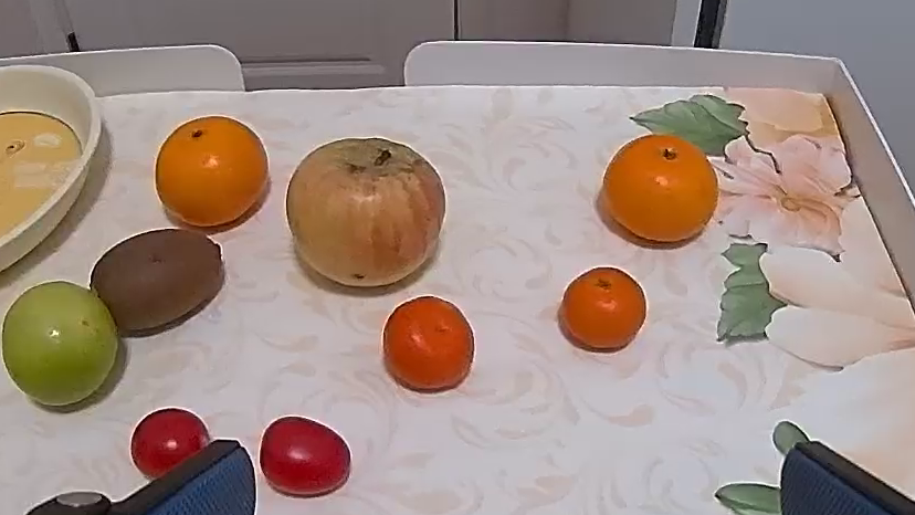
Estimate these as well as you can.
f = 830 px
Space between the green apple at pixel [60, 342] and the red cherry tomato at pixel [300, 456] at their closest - 8.3 cm
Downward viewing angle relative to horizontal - 46 deg
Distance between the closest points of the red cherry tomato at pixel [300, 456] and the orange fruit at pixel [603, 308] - 11.1 cm
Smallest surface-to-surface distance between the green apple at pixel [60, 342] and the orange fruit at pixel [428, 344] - 12.0 cm
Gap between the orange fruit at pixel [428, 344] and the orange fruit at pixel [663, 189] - 10.5 cm
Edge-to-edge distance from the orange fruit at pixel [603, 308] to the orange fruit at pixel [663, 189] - 4.8 cm
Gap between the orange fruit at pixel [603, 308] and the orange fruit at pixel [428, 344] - 4.4 cm
